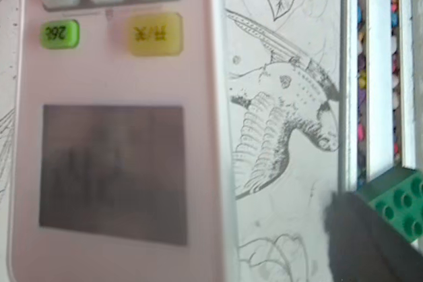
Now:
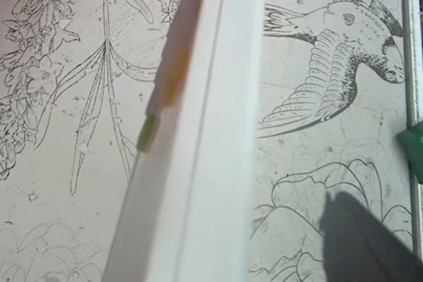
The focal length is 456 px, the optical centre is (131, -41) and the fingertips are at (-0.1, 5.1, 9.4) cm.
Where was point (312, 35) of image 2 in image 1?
[247, 98]
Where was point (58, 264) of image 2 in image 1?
out of view
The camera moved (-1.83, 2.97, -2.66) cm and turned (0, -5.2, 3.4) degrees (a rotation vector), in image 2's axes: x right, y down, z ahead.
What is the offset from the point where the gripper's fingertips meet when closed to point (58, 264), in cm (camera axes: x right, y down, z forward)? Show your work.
Match in image 1: out of view, so can't triangulate
Estimated depth ≈ 25.3 cm
Right of the camera ≈ -4.0 cm
Down from the camera ≈ 15.8 cm
From the fingertips = (right, down, depth) - fingertips = (-4.0, 15.8, 25.3) - (-0.1, 5.1, 9.4) = (-3.9, 10.7, 15.9) cm
Between the fingers? no
